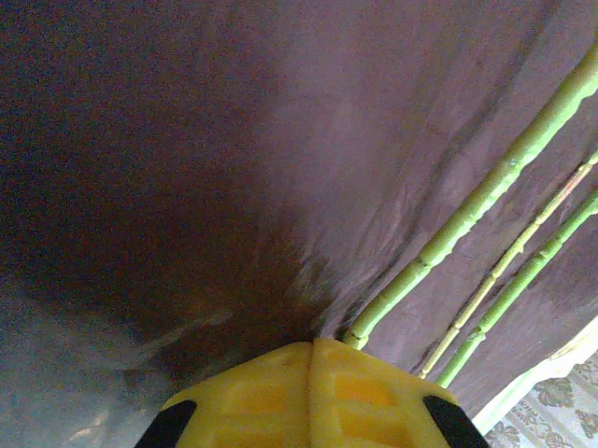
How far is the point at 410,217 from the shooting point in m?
0.09

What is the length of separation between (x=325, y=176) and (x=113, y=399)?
0.06 m

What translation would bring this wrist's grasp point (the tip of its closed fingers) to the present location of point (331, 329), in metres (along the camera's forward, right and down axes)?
(0.001, 0.006, -0.007)

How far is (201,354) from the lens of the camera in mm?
72

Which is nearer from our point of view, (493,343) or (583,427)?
(493,343)

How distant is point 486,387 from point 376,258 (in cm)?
24.9

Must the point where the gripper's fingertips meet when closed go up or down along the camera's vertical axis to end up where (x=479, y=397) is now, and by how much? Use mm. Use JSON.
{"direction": "down", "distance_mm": 100}

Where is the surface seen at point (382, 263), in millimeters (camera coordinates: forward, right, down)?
(90, 20, 10)

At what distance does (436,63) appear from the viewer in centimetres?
6.1

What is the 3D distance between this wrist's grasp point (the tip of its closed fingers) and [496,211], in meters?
0.07

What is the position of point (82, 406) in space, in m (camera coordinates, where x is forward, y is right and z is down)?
(0.062, -0.038, 0.031)

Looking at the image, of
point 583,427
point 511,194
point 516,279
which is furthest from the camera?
point 583,427

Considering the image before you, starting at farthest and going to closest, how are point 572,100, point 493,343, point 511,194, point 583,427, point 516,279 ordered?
point 583,427, point 493,343, point 516,279, point 511,194, point 572,100

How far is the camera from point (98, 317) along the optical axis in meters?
0.05

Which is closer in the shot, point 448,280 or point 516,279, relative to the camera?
point 448,280

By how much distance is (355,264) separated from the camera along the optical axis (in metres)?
0.08

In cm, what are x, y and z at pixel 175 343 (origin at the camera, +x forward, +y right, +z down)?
(6.6, -2.3, 2.1)

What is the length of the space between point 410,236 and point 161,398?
66mm

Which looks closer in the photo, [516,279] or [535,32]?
[535,32]

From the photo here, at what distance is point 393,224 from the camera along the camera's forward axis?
0.08 metres

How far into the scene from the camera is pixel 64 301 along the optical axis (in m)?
0.05

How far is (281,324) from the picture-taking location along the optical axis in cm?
8.1

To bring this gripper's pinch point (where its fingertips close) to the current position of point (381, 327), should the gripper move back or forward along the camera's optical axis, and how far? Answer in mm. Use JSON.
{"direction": "forward", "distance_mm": 20}

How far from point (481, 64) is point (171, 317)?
7.3 centimetres

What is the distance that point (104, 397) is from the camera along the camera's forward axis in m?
0.06

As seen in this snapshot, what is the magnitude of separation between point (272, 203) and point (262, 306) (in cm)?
2.5

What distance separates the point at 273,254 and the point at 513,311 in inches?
6.99
